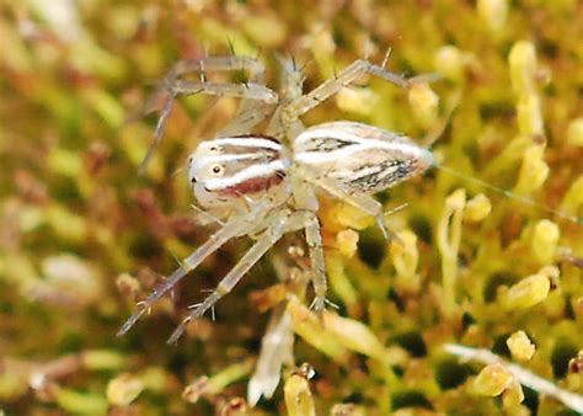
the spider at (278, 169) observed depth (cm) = 4.3
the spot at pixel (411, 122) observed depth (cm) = 4.6
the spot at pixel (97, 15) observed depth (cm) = 5.3
